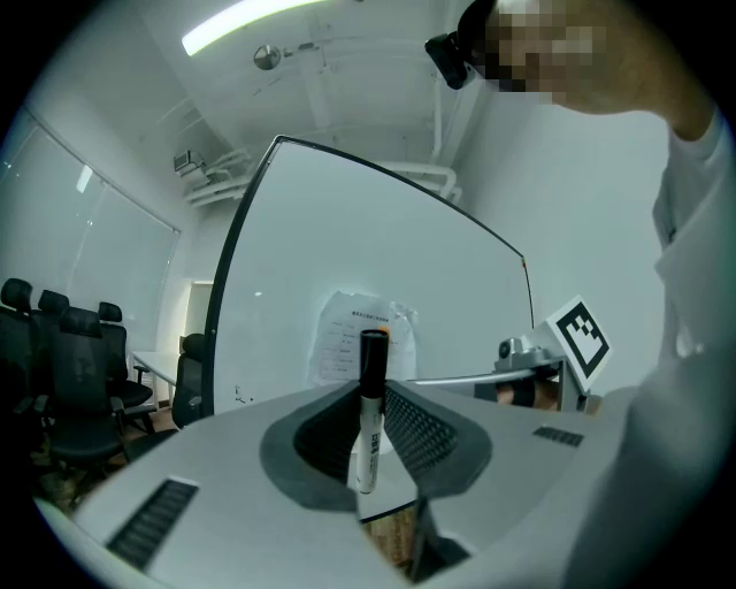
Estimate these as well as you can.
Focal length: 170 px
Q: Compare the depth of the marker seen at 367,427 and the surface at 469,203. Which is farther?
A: surface at 469,203
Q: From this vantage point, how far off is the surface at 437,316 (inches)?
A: 15.3
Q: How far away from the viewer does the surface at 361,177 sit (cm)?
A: 37.6
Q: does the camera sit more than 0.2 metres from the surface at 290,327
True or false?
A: true
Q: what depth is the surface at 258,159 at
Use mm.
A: 1630
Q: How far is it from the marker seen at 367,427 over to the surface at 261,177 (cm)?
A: 42.7
